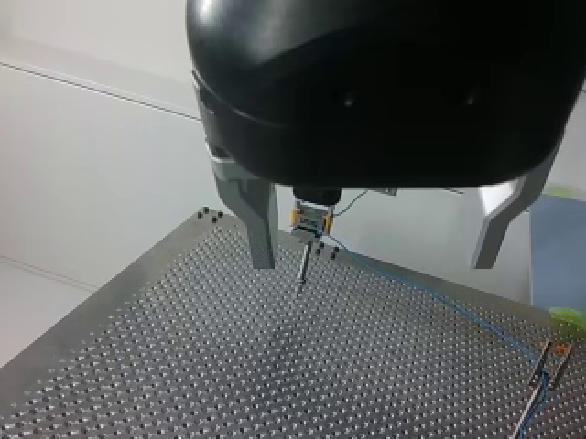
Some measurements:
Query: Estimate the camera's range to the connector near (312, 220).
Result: Estimated at 32.9 inches.
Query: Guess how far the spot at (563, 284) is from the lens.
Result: About 44.7 inches.
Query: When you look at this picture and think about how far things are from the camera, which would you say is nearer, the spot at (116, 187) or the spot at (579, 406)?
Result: The spot at (579, 406) is in front.
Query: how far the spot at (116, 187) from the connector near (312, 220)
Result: approx 42.7 inches
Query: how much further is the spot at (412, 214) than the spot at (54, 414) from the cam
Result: Around 34.9 inches, I think.
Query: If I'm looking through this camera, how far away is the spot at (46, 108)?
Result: 67.8 inches, roughly.
